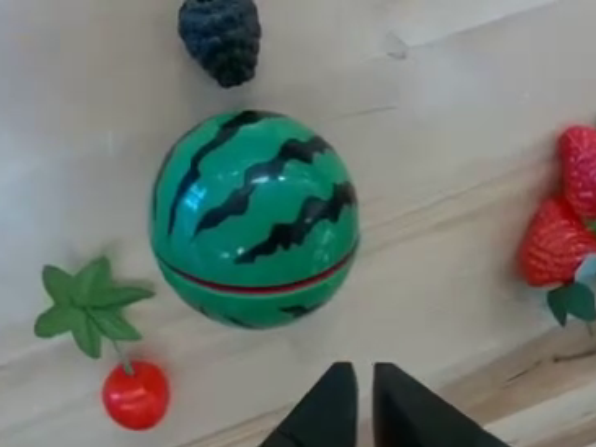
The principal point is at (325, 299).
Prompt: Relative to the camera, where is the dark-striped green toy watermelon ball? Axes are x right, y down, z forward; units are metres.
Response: [-0.018, -0.019, 0.131]

